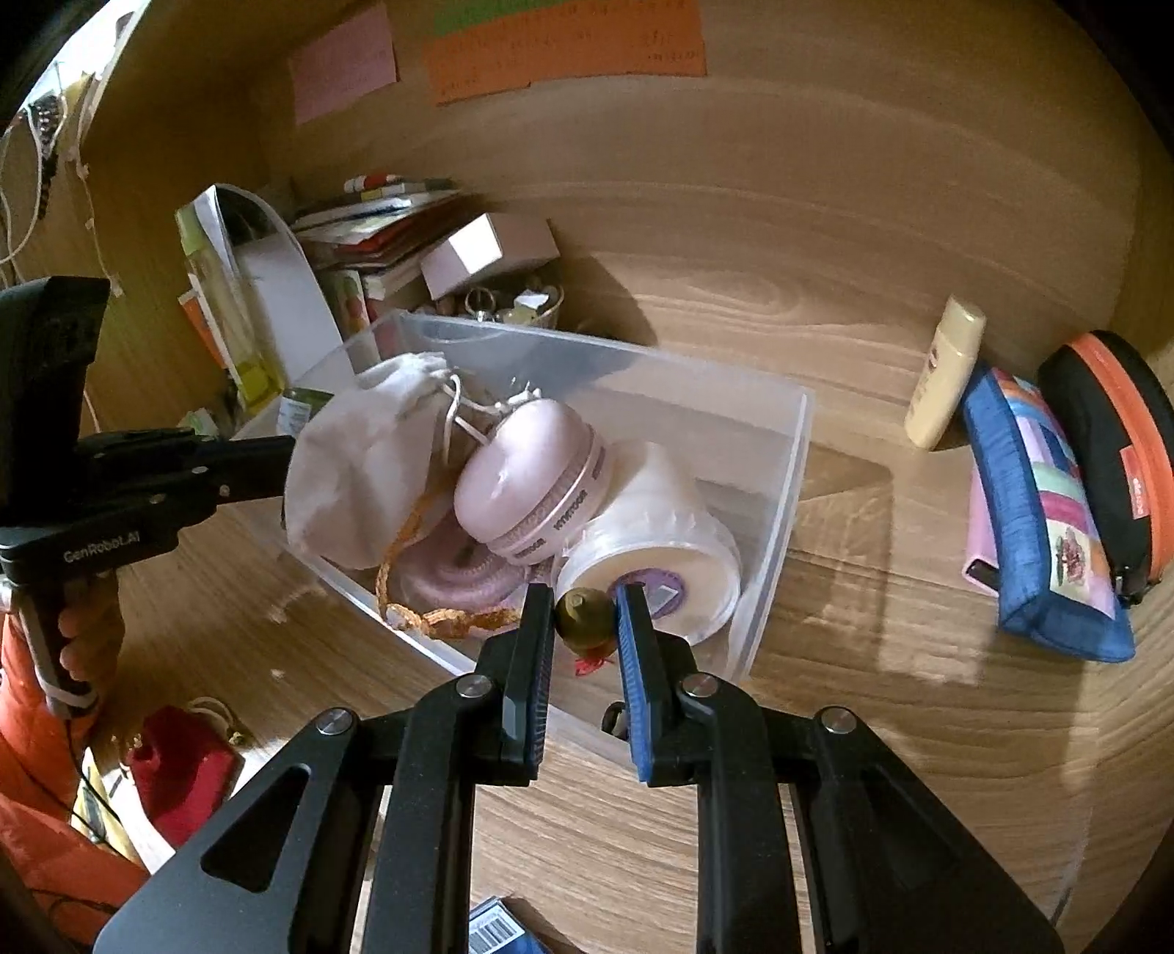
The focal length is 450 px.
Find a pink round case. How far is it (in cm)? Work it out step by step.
Location: (529, 483)
Edges: (486, 545), (584, 421)
Apparent size = √((584 - 486)² + (545 - 421)²) = 158 px
True size ≈ 5.5 cm
Depth = focal length × true size / apparent size = 450 × 5.5 / 158 = 15.7 cm
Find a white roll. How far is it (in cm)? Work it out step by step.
Location: (660, 557)
Edges: (593, 516), (740, 564)
Apparent size = √((740 - 593)² + (564 - 516)²) = 155 px
True size ≈ 5.1 cm
Depth = focal length × true size / apparent size = 450 × 5.1 / 155 = 14.8 cm
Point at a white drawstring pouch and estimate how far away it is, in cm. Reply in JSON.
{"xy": [352, 470], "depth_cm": 14.7}
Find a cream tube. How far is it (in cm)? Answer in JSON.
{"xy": [942, 366], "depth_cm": 19.8}
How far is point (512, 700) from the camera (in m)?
0.08
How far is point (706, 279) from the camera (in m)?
0.28
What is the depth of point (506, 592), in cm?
17.5
